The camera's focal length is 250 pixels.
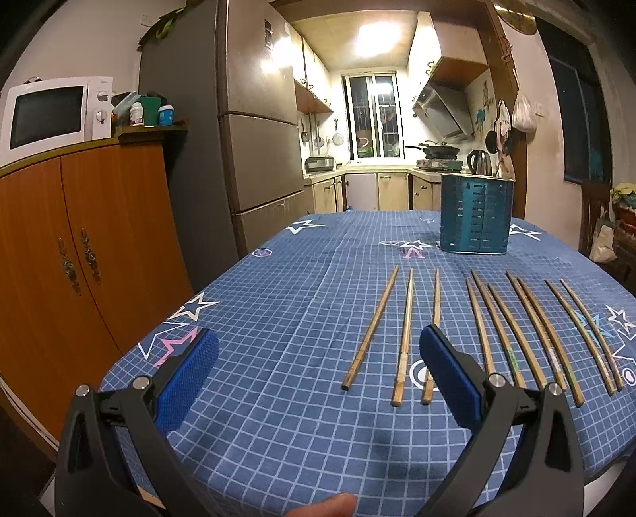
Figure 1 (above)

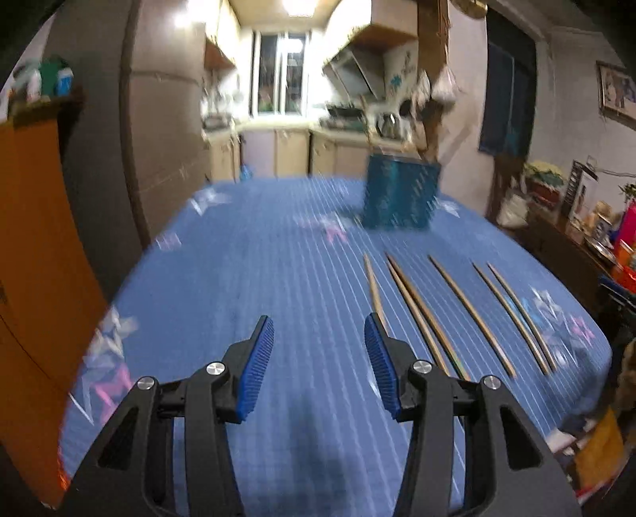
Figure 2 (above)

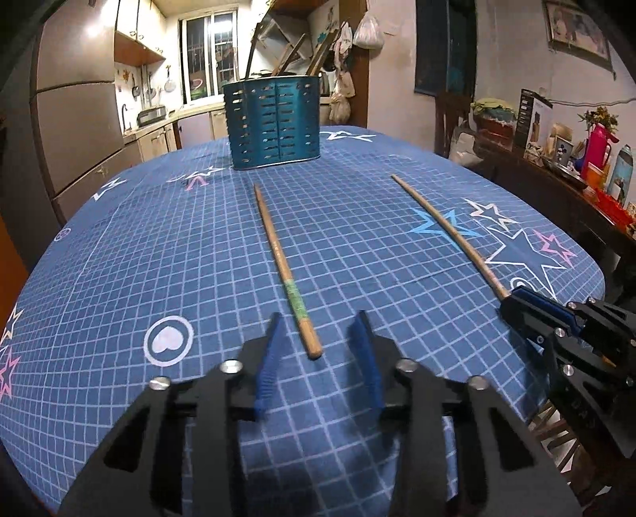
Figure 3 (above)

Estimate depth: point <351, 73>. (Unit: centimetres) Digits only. 109.1
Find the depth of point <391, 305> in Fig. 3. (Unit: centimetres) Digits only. 13.9
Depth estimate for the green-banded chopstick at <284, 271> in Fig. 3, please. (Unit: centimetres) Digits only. 15.9
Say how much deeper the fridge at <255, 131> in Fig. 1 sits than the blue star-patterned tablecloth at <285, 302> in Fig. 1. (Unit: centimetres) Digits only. 47.8
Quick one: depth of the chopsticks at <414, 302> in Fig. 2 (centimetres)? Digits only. 27.7
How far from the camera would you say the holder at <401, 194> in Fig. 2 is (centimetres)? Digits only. 39.6
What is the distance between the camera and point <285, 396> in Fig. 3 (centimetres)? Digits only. 9.9
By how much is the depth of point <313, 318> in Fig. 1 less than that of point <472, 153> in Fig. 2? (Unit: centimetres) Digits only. 102.2
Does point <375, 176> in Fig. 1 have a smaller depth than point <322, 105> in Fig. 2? No
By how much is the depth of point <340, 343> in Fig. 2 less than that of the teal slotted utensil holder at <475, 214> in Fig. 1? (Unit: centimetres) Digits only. 12.6
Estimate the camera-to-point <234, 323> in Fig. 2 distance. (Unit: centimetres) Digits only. 24.0
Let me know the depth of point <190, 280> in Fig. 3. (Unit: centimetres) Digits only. 15.9
